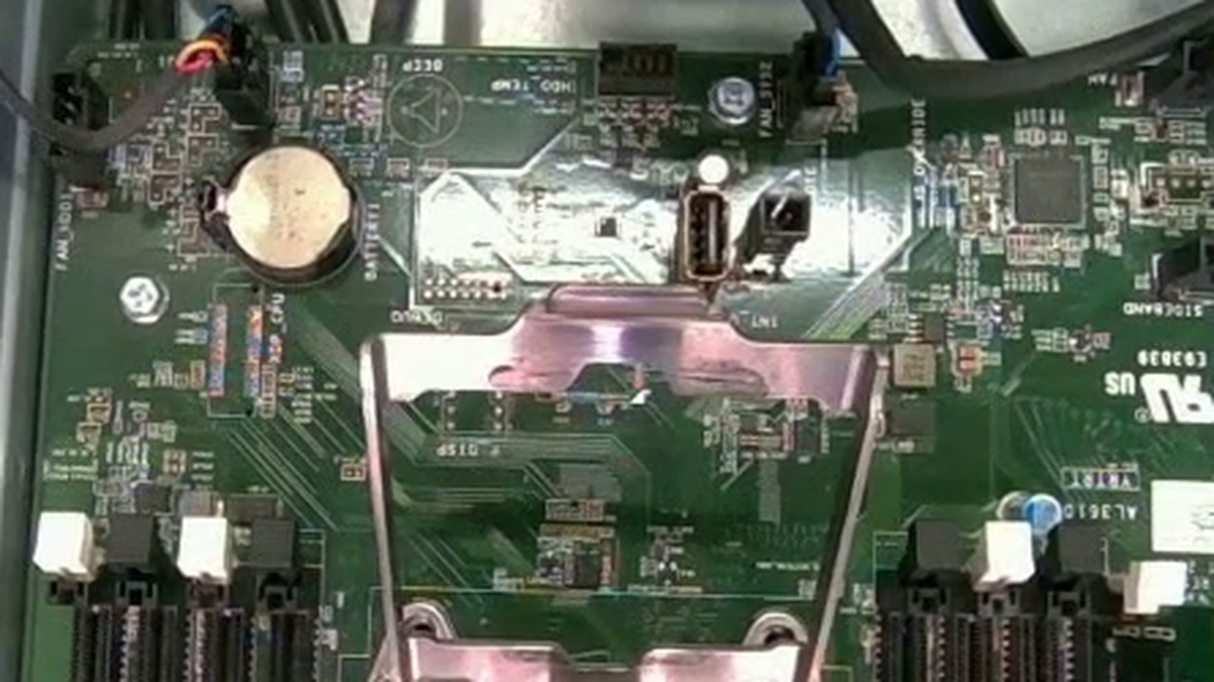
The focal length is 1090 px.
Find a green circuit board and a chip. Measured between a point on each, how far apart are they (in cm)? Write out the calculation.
Green circuit board: at (615, 516), depth ≈ 17.1 cm
Chip: at (1046, 181), depth ≈ 17.6 cm
Offset in the image plane ≈ 8.9 cm
Depth offset = 17.6 − 17.1 = 0.5 cm
Total distance = √(offset in the image plane² + depth offset²) = √(8.9² + 0.5²) = 8.9 cm
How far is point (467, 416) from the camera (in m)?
0.173
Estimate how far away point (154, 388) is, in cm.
17.3
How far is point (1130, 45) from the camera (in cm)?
16.9
